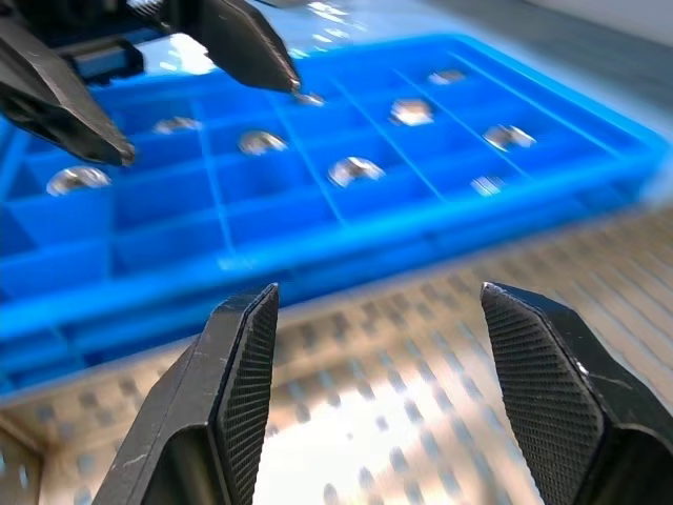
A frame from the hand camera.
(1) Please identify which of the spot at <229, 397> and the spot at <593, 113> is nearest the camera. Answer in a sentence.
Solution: The closer one is the spot at <229, 397>.
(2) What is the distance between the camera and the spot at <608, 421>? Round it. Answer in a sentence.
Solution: That's 6cm.
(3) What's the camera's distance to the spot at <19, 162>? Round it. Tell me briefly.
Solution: Around 24cm.
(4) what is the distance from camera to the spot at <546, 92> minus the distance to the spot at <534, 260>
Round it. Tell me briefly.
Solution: 5cm more distance.
